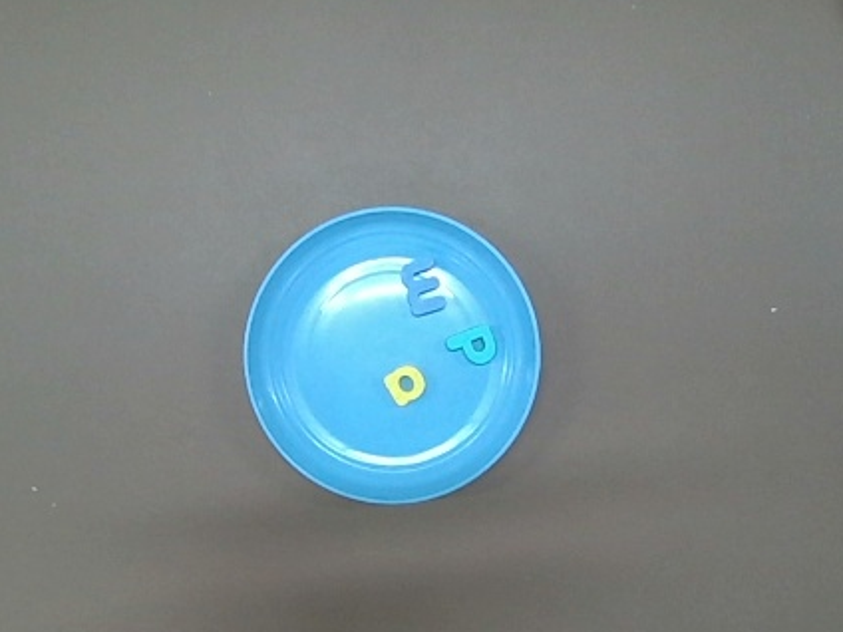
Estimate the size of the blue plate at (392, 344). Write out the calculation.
Physical size ≈ 19.8 cm
Edges: (326, 223), (458, 488)
Size in the image = √((458 − 326)² + (488 − 223)²) = 296 px
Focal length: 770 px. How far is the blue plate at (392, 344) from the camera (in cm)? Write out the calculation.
Distance from the camera = focal length × physical size ÷ size in the image = 770 × 19.8 ÷ 296 = 51.5 cm
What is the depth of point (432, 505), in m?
0.552
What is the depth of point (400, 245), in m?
0.517
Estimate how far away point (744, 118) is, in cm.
51.5
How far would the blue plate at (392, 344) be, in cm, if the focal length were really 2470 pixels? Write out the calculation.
Distance from the camera = focal length × physical size ÷ size in the image = 2470 × 19.8 ÷ 296 = 165.2 cm
